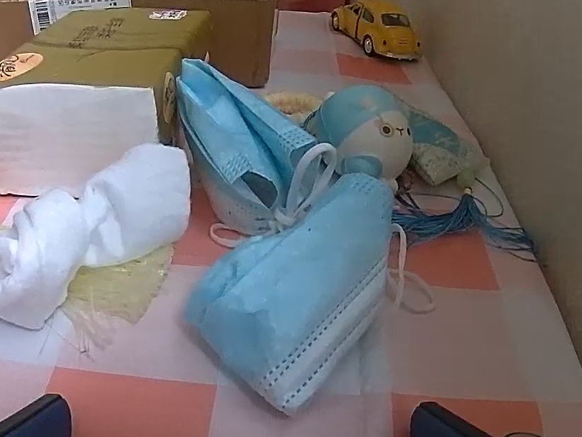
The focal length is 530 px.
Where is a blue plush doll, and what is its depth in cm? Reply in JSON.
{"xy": [364, 121], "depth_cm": 22.7}
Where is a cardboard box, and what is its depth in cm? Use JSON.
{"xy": [19, 6], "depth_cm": 30.7}
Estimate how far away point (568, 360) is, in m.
0.176
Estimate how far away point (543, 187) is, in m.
0.230
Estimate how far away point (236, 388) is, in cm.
16.5
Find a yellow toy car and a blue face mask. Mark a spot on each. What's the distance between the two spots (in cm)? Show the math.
Yellow toy car: at (376, 25), depth ≈ 40.4 cm
Blue face mask: at (282, 305), depth ≈ 15.4 cm
Gap in the image plane ≈ 24.9 cm
Depth gap = 40.4 − 15.4 = 25.0 cm
Straight-line distance = √(gap in the image plane² + depth gap²) = √(24.9² + 25.0²) = 35.3 cm
